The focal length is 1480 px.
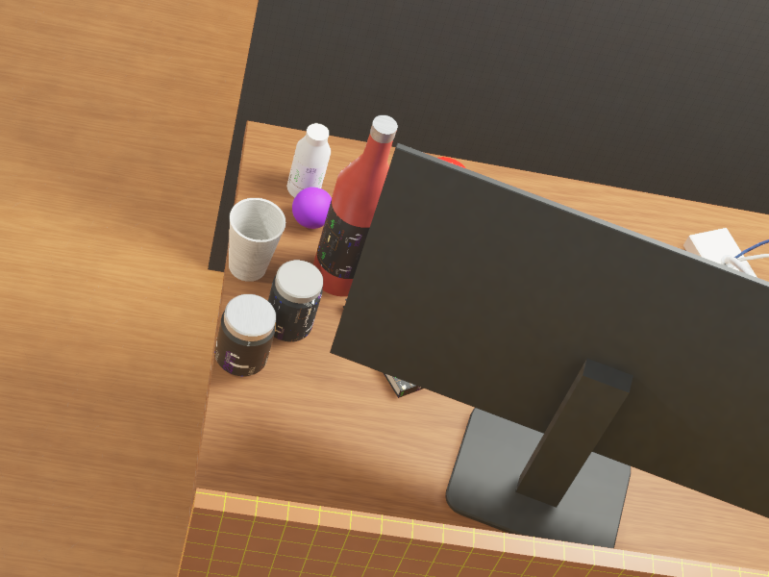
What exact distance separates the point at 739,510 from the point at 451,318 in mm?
520

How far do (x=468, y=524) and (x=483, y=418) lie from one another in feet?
0.496

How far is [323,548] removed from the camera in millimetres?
1404

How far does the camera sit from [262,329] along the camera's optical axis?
1810 millimetres

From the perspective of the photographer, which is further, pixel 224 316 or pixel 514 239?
pixel 224 316

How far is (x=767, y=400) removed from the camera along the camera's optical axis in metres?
1.618

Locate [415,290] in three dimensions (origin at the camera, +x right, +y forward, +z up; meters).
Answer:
(0.035, 1.653, -0.003)

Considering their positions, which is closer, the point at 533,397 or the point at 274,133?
the point at 533,397

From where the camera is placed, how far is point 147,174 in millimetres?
2878

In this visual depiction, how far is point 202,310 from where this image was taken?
2.715 meters

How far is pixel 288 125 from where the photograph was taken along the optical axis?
2.451 meters

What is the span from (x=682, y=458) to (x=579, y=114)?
0.816 m

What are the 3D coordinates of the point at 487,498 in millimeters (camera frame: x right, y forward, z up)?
(128, 1833, -261)

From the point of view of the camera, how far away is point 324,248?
1.932 meters

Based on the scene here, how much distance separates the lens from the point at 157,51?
3077 millimetres

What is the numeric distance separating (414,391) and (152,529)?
2.358ft

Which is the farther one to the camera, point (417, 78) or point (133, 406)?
point (133, 406)
